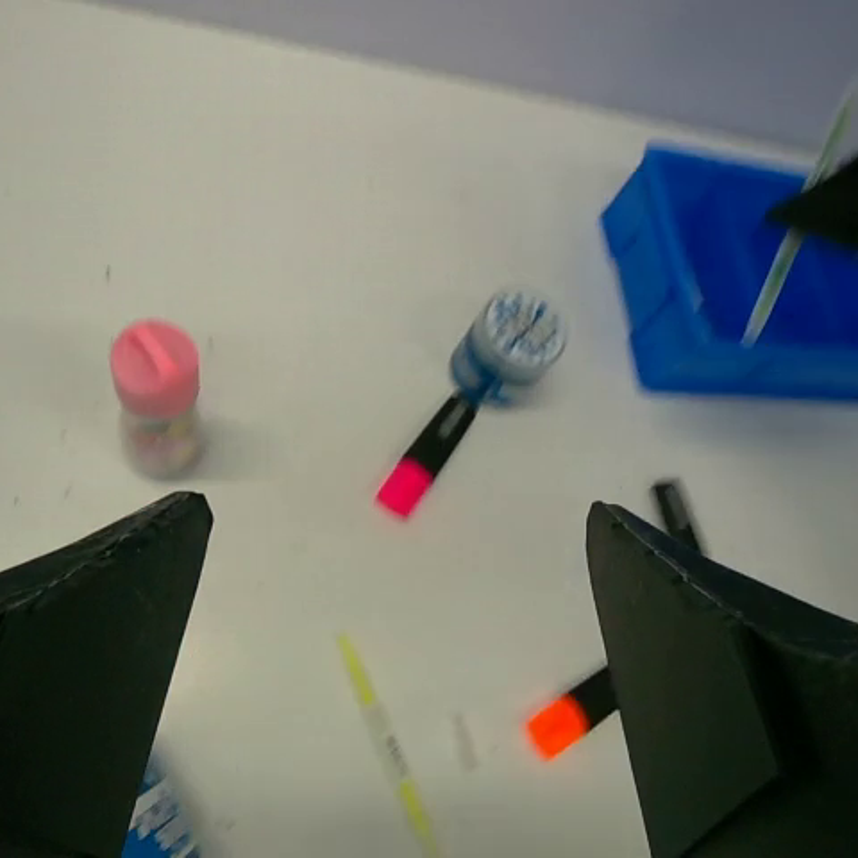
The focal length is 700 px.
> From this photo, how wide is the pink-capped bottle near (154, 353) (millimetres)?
37 millimetres
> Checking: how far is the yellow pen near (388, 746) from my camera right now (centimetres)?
42.5 centimetres
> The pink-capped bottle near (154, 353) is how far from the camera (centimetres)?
33.9 centimetres
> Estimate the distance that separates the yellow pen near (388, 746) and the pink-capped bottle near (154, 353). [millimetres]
267 millimetres
